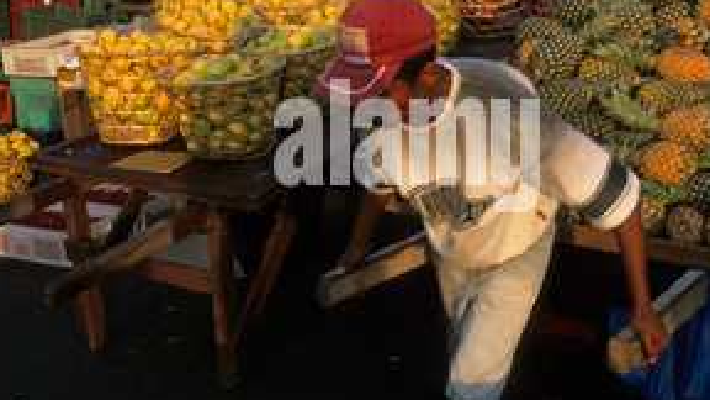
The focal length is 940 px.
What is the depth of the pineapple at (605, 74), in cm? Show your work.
Opposite edges: (578, 69), (641, 80)
Real size ≈ 31.0 cm
Apparent size = sqrt((641 - 578)^2 + (80 - 69)^2) = 64 px
Depth = focal length * real size / apparent size = 940 * 31.0 / 64 = 455.3 cm
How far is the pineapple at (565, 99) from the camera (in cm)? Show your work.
Opposite edges: (539, 92), (593, 92)
Real size ≈ 25.4 cm
Apparent size = 593 - 539 = 54 px
Depth = focal length * real size / apparent size = 940 * 25.4 / 54 = 442.1 cm
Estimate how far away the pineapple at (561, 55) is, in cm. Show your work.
Opposite edges: (530, 58), (583, 58)
Real size ≈ 26.3 cm
Apparent size = 583 - 530 = 53 px
Depth = focal length * real size / apparent size = 940 * 26.3 / 53 = 466.5 cm
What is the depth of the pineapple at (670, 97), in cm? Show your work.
Opposite edges: (640, 104), (692, 86)
Real size ≈ 24.9 cm
Apparent size = sqrt((692 - 640)^2 + (104 - 86)^2) = 55 px
Depth = focal length * real size / apparent size = 940 * 24.9 / 55 = 425.6 cm
